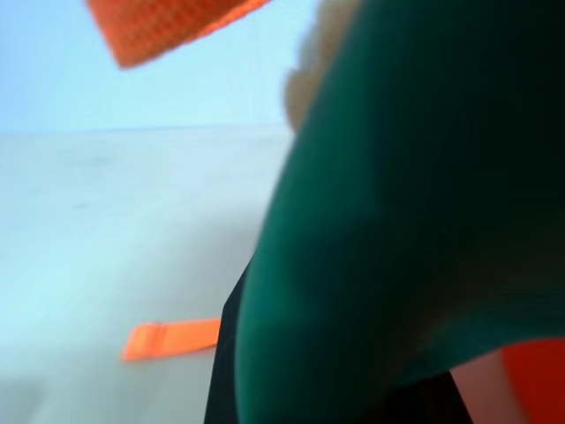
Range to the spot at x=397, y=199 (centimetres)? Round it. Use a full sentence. The spot at x=397, y=199 sits 6 cm from the camera.
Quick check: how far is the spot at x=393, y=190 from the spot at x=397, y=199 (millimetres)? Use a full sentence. The 3D distance between the spot at x=393, y=190 and the spot at x=397, y=199 comes to 2 mm.
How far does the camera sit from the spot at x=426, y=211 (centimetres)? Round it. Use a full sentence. Looking through the camera, the spot at x=426, y=211 is about 6 cm away.
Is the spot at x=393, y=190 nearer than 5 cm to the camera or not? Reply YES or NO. NO
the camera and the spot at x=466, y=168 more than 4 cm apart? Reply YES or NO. YES
